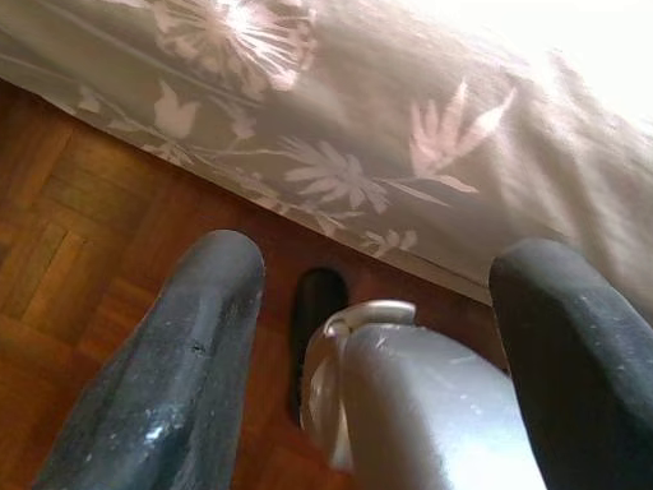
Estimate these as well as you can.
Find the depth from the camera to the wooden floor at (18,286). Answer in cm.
Approx. 66.3cm

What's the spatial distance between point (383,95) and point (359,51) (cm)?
Approx. 2.5cm

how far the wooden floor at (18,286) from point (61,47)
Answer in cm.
Approx. 46.2cm

